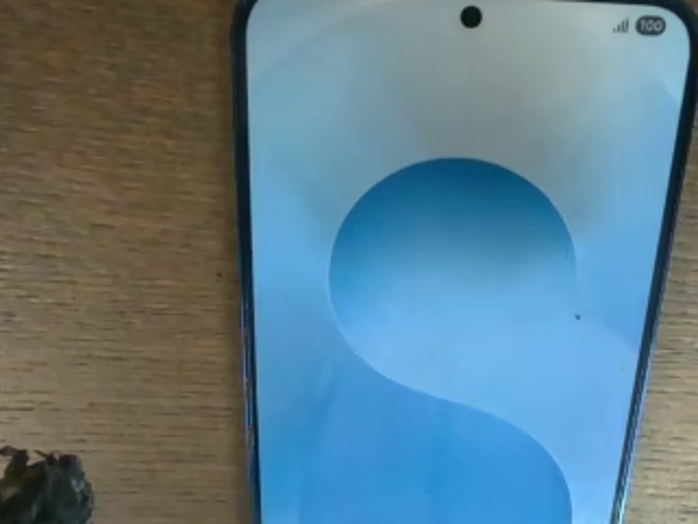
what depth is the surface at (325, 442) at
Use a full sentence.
Looking through the camera, the surface at (325, 442) is about 14.1 centimetres away.

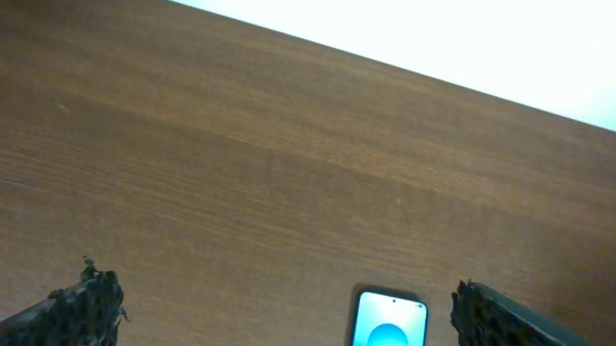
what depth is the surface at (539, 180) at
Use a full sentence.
Looking through the camera, the surface at (539, 180) is about 46.3 centimetres away.

